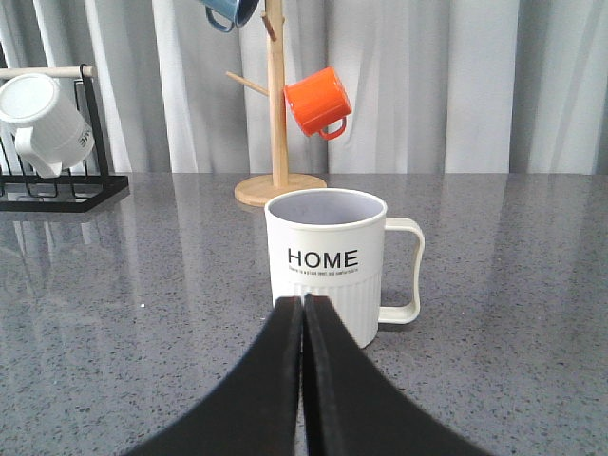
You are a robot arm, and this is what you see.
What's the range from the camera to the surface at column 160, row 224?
56.5 centimetres
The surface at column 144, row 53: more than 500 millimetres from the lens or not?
yes
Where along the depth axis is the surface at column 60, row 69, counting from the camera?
61.5 centimetres
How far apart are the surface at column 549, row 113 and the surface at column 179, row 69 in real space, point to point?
55.7 centimetres
